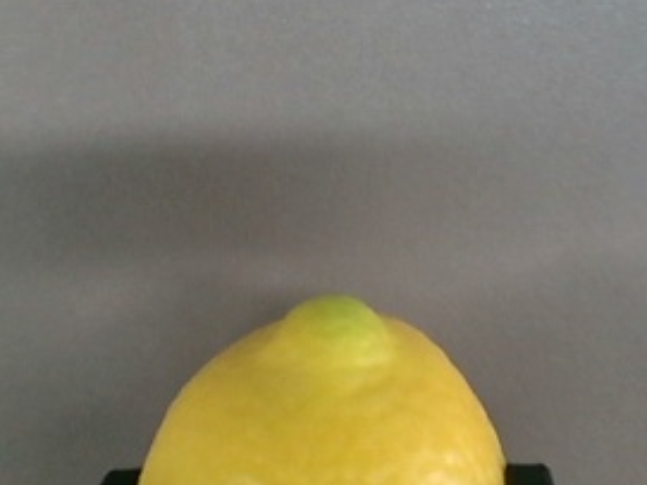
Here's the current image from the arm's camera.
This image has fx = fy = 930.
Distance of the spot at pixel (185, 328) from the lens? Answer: 23.3cm
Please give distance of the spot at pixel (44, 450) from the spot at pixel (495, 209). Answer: 12.8cm
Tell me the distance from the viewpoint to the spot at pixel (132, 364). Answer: 23.6cm
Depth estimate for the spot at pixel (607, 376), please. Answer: 22.7cm
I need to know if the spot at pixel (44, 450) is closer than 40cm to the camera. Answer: Yes
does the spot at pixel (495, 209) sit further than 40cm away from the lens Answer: No
